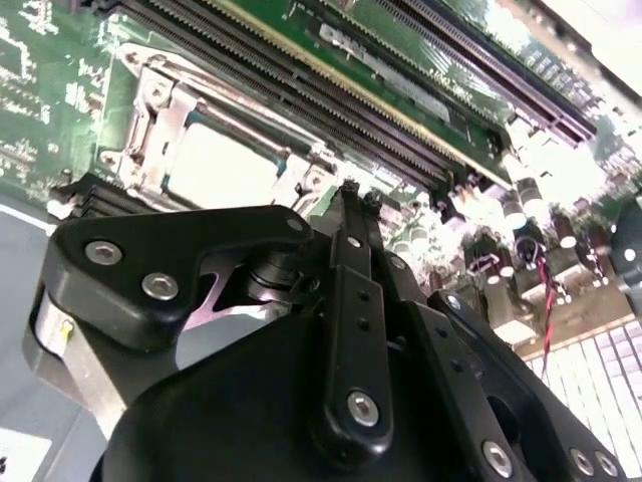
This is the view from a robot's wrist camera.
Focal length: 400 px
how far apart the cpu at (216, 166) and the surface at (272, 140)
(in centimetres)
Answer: About 2.7 centimetres
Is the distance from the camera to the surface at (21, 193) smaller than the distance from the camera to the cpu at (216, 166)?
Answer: No
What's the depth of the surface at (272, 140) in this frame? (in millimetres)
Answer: About 157 millimetres
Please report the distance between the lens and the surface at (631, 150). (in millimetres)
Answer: About 143 millimetres
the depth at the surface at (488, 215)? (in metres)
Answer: About 0.174 metres
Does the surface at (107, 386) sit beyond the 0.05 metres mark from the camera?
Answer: Yes
